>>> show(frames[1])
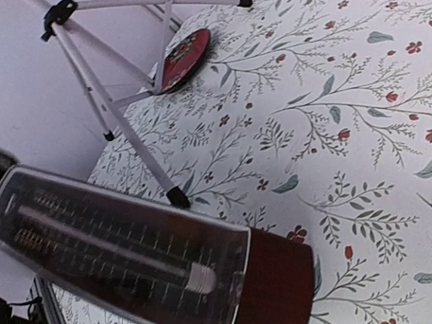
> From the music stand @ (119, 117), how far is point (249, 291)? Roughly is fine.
About 10 inches.
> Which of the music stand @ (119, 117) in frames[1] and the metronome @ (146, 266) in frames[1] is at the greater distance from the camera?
The music stand, it's more distant.
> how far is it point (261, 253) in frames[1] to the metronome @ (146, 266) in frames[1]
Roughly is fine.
Just about 3 inches.
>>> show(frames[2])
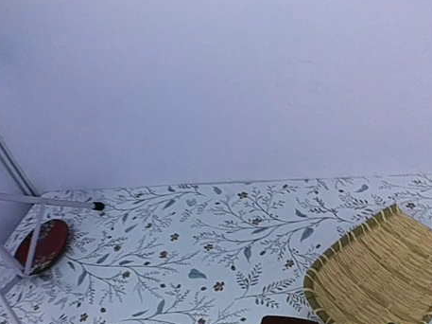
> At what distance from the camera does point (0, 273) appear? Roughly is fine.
It's 24 inches away.
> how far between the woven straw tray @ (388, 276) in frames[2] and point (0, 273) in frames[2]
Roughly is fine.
Close to 31 inches.
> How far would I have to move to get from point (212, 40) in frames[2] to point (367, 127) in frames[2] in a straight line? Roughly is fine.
They're about 11 inches apart.
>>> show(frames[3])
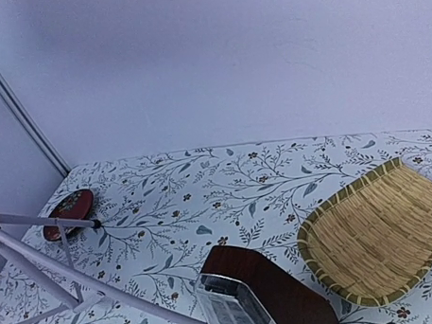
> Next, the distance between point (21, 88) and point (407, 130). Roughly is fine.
My estimate is 36 inches.
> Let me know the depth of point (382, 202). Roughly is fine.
Estimated at 15 inches.
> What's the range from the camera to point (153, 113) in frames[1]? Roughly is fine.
Estimated at 23 inches.
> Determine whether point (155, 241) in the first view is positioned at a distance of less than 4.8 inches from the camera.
No.
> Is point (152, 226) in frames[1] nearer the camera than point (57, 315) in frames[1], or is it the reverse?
Point (152, 226) in frames[1] is closer.
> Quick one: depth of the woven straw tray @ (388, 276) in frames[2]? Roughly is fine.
It's roughly 14 inches from the lens.
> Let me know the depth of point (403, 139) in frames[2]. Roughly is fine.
That's 18 inches.
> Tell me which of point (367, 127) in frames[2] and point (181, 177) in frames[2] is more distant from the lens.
That's point (181, 177) in frames[2].
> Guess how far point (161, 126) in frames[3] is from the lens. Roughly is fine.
Around 27 inches.
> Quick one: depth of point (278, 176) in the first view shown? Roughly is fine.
11 inches.
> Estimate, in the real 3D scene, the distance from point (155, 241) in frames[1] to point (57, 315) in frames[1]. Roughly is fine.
Estimated: 19 inches.
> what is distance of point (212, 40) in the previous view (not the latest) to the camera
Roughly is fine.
18 inches from the camera.
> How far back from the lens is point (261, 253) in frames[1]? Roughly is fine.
About 7 inches from the camera.
